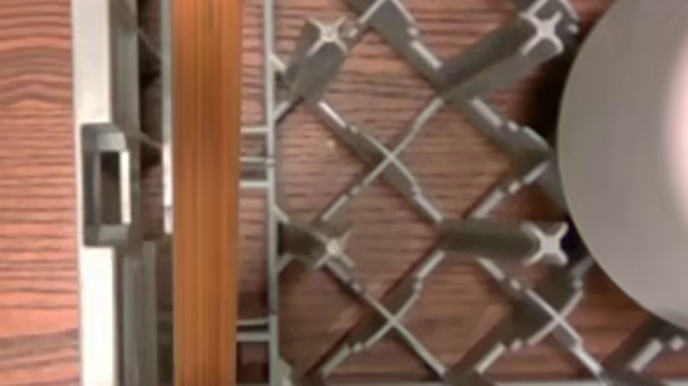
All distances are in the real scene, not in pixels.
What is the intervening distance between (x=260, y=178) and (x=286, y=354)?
2.47 inches

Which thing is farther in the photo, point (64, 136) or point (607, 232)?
point (64, 136)

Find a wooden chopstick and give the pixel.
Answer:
[207, 80]

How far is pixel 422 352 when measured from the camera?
26.8cm

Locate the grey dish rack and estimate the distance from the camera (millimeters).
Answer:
(398, 153), 276 millimeters

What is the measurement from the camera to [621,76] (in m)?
0.220

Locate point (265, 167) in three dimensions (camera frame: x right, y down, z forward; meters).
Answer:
(-0.028, -0.009, 0.266)

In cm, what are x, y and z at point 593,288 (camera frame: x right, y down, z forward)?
(8.5, 3.4, 28.4)

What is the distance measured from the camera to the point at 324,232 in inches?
10.68

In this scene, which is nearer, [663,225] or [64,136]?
[663,225]

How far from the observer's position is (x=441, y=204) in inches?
11.03

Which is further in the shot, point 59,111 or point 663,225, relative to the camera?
point 59,111

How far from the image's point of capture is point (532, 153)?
0.891 ft

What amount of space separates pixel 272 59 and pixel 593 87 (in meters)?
0.102

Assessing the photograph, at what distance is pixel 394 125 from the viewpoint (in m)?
0.280

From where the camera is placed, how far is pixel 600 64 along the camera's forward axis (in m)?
0.231

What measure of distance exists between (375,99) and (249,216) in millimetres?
62

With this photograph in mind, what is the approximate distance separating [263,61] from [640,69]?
11.8 cm

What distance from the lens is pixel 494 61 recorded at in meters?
0.221
